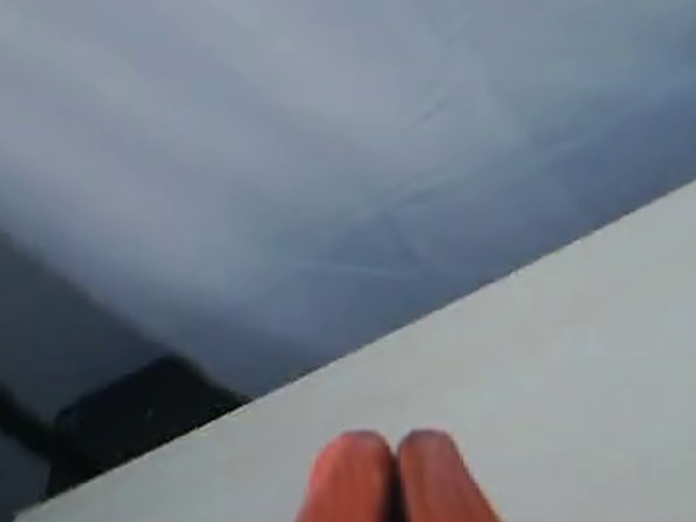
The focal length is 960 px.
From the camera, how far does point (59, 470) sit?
0.691 metres

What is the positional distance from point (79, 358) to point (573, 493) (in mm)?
373

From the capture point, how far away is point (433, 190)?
58.3cm

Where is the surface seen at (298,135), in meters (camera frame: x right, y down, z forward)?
(-0.028, -0.071, 0.548)

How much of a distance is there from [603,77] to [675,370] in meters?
0.183

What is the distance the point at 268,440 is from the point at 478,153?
20.9 cm

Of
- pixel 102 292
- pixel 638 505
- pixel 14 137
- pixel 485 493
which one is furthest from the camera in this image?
pixel 102 292

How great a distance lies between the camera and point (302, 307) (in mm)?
647

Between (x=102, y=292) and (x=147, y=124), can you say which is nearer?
(x=147, y=124)

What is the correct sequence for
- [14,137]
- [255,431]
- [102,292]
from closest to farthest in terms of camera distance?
[14,137]
[255,431]
[102,292]

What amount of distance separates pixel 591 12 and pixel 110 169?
0.280 m

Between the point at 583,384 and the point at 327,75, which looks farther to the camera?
the point at 327,75

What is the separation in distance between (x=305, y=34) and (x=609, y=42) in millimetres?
165

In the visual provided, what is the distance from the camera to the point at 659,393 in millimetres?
434

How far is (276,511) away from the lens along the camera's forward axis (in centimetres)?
52.5

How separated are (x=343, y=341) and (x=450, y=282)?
0.090 metres

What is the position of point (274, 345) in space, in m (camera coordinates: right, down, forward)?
(-0.051, 0.058, 0.671)

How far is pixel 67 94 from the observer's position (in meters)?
0.519

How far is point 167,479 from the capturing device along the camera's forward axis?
59.5 cm

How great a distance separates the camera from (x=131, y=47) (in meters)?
0.503

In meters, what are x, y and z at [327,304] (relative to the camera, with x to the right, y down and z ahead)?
(-0.014, 0.029, 0.645)

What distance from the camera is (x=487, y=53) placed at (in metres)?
0.520

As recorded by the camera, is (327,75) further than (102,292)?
No
